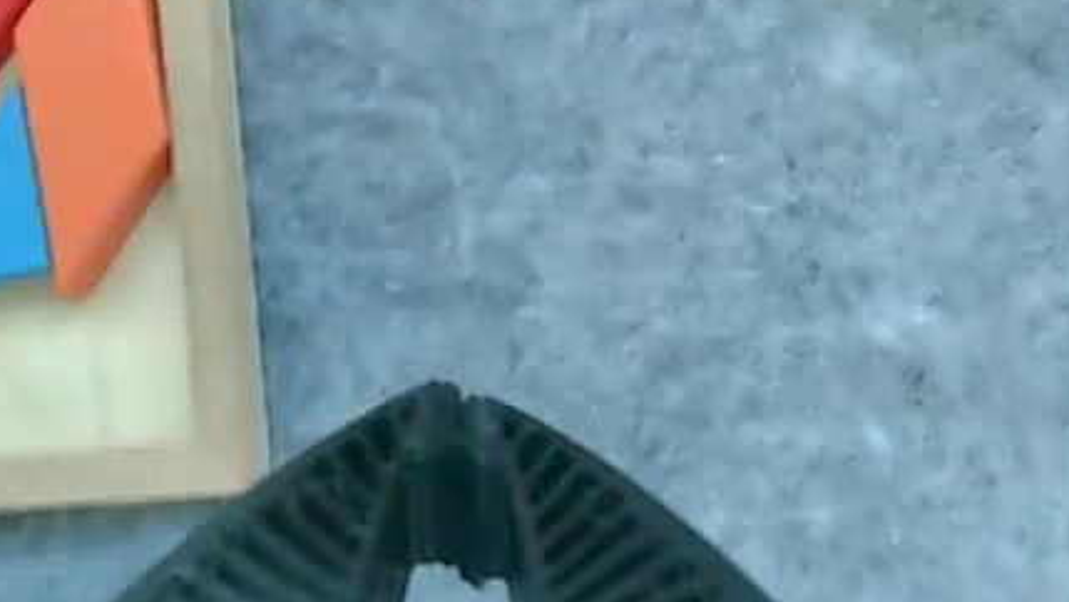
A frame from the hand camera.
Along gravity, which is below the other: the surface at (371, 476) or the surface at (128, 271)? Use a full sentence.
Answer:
Of the surface at (371, 476) and the surface at (128, 271), the surface at (128, 271) is lower.
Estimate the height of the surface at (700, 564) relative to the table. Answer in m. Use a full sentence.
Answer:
The surface at (700, 564) is 0.085 m above the table.
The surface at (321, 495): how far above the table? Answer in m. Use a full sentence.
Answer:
Relative to the table, the height of the surface at (321, 495) is 0.087 m.
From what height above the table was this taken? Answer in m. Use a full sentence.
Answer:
The camera is 0.186 m above the table.
